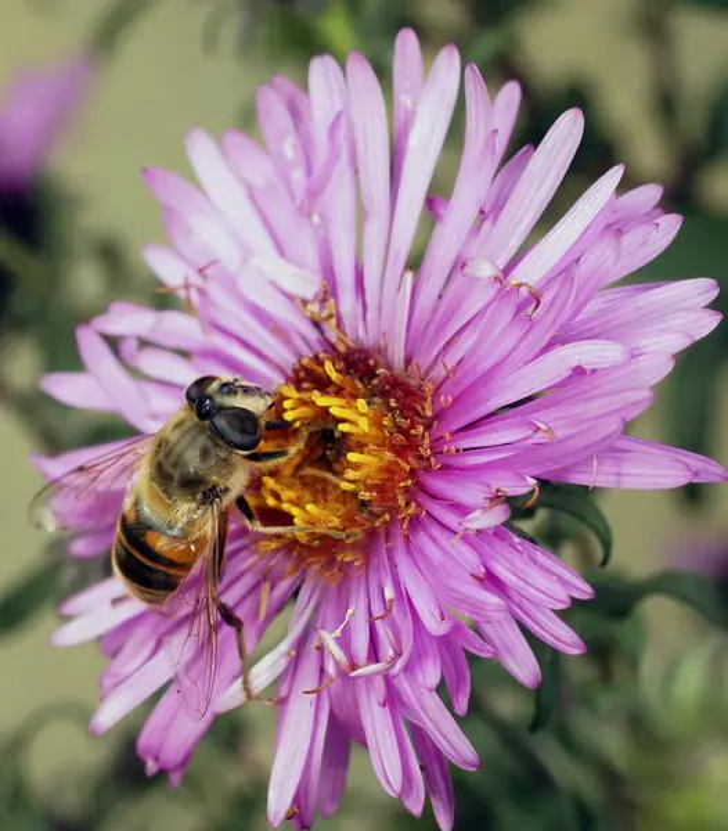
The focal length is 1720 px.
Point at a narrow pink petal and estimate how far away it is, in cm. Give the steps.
Position in the image: (420, 168)
Edges: (381, 334), (450, 46)
Apparent size = sqrt((450 - 381)**2 + (334 - 46)**2) = 296 px
Real size ~ 1.4 cm
Depth = focal length * real size / apparent size = 1720 * 1.4 / 296 = 8.1 cm
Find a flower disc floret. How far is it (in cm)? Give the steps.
Position in the image: (346, 456)
Edges: (310, 567), (377, 356)
Apparent size = sqrt((377 - 310)**2 + (567 - 356)**2) = 221 px
Real size ~ 1.1 cm
Depth = focal length * real size / apparent size = 1720 * 1.1 / 221 = 8.6 cm
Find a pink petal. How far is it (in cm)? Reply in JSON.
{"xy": [533, 189], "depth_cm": 7.8}
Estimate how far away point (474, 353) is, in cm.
7.9
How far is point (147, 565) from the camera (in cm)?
8.2
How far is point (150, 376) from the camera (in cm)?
9.2
